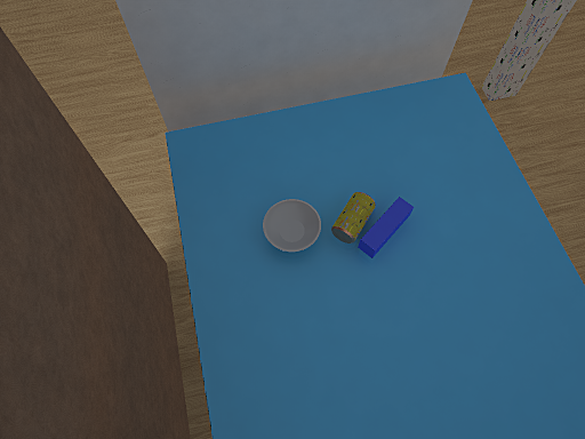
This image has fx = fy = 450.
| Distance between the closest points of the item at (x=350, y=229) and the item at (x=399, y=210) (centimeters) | 1.1 centimetres |
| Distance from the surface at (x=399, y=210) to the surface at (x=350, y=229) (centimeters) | 14.1 centimetres |
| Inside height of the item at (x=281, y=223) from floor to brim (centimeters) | 3.5 centimetres |
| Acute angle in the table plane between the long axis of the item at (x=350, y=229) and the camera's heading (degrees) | 32° |
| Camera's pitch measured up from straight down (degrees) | 26° |
